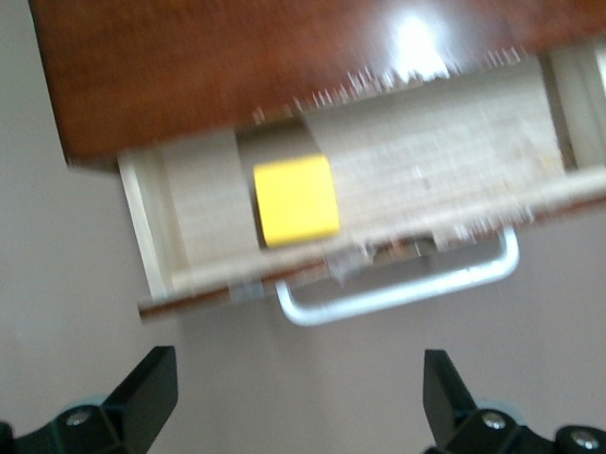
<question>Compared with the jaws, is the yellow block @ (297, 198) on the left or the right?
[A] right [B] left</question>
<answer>B</answer>
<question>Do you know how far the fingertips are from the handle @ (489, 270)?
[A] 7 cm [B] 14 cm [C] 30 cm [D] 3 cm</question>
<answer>C</answer>
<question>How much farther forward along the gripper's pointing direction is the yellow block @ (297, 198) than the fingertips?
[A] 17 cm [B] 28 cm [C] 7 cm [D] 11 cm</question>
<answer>A</answer>
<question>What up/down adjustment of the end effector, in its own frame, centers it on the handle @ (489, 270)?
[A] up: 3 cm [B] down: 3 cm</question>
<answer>B</answer>
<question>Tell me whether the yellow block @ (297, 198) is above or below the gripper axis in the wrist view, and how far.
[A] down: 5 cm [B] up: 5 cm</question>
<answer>B</answer>
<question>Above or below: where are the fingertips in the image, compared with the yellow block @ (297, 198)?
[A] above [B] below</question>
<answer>B</answer>
